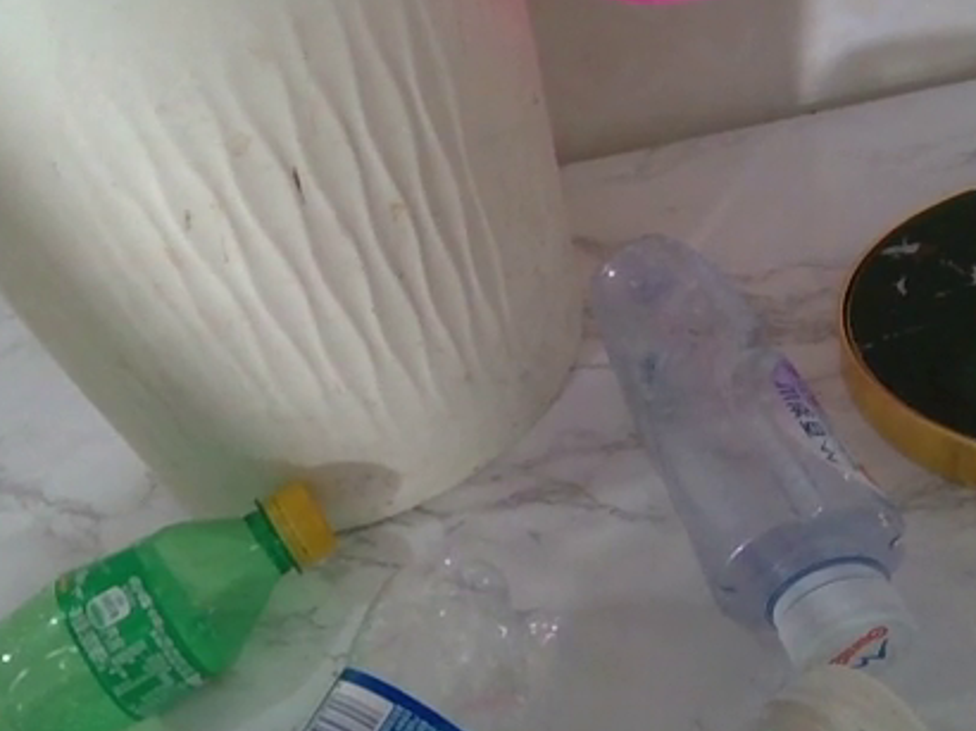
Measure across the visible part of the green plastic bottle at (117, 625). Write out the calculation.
True size ≈ 5.6 cm
Endpoints: (86, 568), (164, 709)
Size in the image = √((164 − 86)² + (709 − 568)²) = 161 px
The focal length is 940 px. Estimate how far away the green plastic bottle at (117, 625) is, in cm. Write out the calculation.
Distance from the camera = focal length × true size ÷ size in the image = 940 × 5.6 ÷ 161 = 32.7 cm
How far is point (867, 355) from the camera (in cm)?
32.2
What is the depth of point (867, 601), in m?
0.24
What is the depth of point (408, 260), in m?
0.31
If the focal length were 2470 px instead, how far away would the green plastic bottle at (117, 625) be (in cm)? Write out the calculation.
Distance from the camera = focal length × true size ÷ size in the image = 2470 × 5.6 ÷ 161 = 85.9 cm
